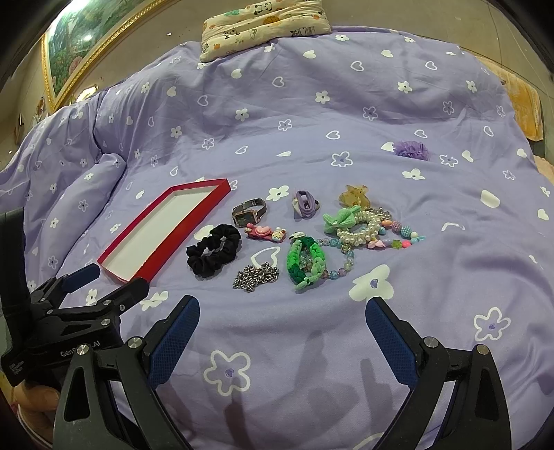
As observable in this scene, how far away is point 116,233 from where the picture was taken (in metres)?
0.45

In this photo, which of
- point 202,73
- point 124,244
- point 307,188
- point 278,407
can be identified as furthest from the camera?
point 202,73

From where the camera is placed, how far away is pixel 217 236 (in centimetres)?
29.0

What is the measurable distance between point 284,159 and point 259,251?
0.27m

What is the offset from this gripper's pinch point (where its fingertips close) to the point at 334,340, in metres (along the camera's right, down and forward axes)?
(0.041, 0.045, 0.023)

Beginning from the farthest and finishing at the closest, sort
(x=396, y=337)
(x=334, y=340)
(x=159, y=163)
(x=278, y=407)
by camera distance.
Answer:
(x=159, y=163), (x=334, y=340), (x=278, y=407), (x=396, y=337)

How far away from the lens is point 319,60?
45.2cm

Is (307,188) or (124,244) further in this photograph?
(124,244)

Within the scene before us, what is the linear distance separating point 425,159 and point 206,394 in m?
0.48

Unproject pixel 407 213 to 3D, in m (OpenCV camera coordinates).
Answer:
(0.173, -0.033, 0.254)

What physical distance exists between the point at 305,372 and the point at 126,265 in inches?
15.06

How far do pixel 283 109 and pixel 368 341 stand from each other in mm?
615

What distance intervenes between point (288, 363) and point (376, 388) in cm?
7.3

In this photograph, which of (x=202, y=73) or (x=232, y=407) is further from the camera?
(x=202, y=73)

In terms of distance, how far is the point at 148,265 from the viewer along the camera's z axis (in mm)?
275

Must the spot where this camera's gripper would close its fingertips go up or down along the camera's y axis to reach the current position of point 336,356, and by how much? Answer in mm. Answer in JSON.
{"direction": "down", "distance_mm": 56}

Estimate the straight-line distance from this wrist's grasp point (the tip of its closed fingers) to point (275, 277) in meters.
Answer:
0.10

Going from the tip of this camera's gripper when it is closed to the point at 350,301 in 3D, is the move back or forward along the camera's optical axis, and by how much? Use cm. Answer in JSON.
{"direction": "forward", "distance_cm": 3.5}

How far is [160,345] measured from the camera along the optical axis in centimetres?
6.6

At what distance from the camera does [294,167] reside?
417mm

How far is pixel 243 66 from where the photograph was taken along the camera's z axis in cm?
50.4

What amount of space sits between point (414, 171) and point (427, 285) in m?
0.25

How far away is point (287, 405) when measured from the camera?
12.4cm

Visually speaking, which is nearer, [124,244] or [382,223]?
[382,223]

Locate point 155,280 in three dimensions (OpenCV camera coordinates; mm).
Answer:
(-188, 64, 276)

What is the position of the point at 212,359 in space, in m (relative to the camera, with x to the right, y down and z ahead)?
(-0.059, 0.106, 0.156)

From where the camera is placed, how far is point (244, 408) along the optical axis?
0.413ft
